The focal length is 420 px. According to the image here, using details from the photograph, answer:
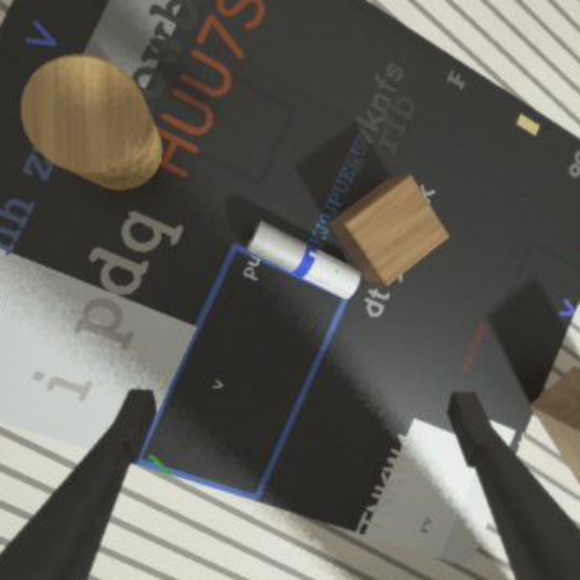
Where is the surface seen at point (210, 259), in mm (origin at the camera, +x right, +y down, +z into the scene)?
(-45, -19, 236)

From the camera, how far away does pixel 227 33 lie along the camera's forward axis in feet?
0.721

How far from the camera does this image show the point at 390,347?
0.268 metres

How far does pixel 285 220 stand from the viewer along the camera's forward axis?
0.242 metres

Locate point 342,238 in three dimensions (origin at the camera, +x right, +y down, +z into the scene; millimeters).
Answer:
(30, -31, 240)

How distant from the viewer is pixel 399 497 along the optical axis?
284mm

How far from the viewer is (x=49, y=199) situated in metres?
0.214

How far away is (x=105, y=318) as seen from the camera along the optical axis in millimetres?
229

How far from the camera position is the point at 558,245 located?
0.284m

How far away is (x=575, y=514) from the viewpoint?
318mm
